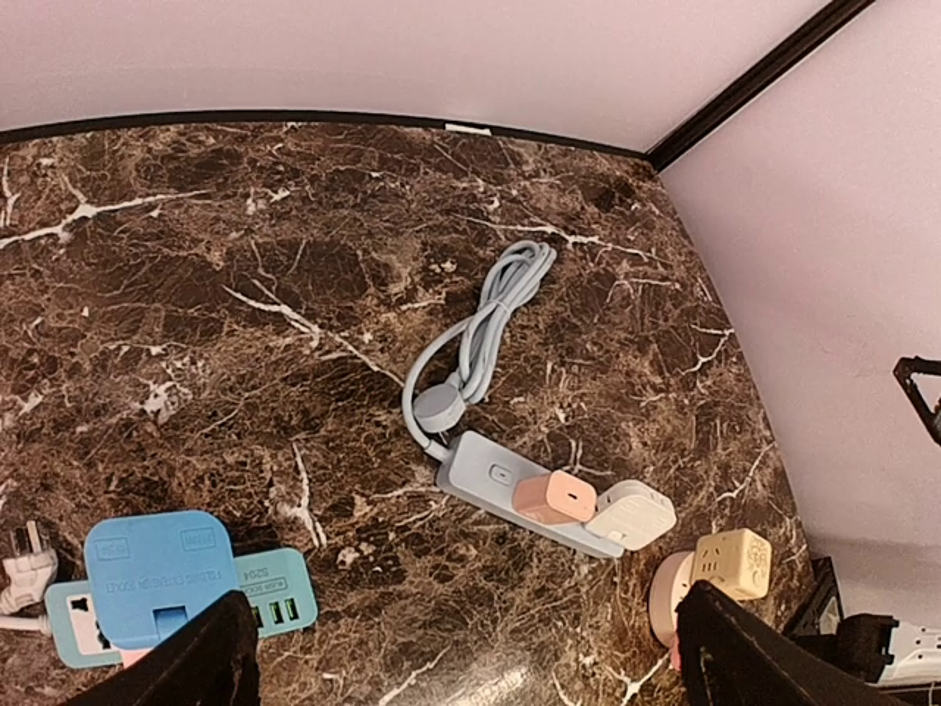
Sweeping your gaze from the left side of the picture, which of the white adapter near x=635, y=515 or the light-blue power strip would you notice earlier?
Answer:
The light-blue power strip.
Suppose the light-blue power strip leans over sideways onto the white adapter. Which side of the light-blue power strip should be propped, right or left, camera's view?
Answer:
Right.
